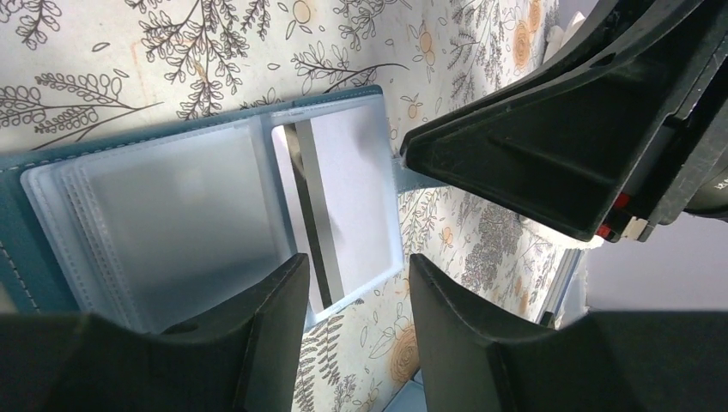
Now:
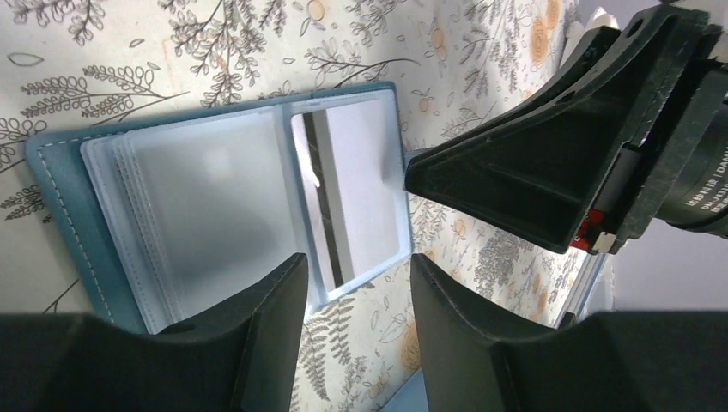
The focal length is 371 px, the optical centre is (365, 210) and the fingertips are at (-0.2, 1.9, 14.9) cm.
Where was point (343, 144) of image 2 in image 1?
[329, 155]
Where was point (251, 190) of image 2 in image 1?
[228, 210]
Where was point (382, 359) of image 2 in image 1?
[371, 375]
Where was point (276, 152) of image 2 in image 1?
[254, 168]
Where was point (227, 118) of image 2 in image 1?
[200, 134]
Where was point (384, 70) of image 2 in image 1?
[372, 76]
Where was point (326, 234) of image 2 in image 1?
[312, 254]
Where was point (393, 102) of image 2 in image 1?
[382, 108]
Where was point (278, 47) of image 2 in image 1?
[262, 52]
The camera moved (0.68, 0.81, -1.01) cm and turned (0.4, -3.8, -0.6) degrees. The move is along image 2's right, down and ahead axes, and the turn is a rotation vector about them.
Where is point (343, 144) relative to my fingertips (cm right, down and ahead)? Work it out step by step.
Same point in image 1: (329, 155)
Lens distortion: small
Without the rotation = (329, 155) rotated by (-0.4, 3.8, 0.6) degrees = (354, 158)
Shift in y = 158 - 144 = 14 px
Pixels from centre = 158 - 210 = -52 px
Depth = (focal length * move down - pixels from centre * move ahead) / shift = (371 * 0.81 - (-52) * (-1.01)) / 14 = (300.51 - 52.52) / 14 = 247.99 / 14 = 17.7 cm
Right of the camera = (x - centre x) * depth / focal length = (343 - 365) * 17.7 / 371 = -1.0 cm
Down from the camera = (y - centre y) * depth / focal length = (144 - 210) * 17.7 / 371 = -3.1 cm
From the fingertips = (right, down, depth) - fingertips = (-1.0, -3.1, 17.7) - (-0.2, 1.9, 14.9) = (-0.8, -5.0, 2.8) cm
Is that point where the fingertips would close? no
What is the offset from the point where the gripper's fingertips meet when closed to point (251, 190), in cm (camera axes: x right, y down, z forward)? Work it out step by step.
Same point in image 1: (228, 210)
Lens distortion: small
Without the rotation = (228, 210) rotated by (-0.4, 3.8, 0.6) degrees = (255, 211)
Shift in y = 211 - 190 = 21 px
Pixels from centre = 211 - 210 = 1 px
Depth = (focal length * move down - pixels from centre * move ahead) / shift = (371 * 0.81 - 1 * (-1.01)) / 21 = (300.51 - (-1.01)) / 21 = 301.52 / 21 = 14.4 cm
Right of the camera = (x - centre x) * depth / focal length = (251 - 365) * 14.4 / 371 = -4.4 cm
Down from the camera = (y - centre y) * depth / focal length = (190 - 210) * 14.4 / 371 = -0.8 cm
From the fingertips = (right, down, depth) - fingertips = (-4.4, -0.8, 14.4) - (-0.2, 1.9, 14.9) = (-4.2, -2.7, -0.5) cm
Is that point where the fingertips would close? no
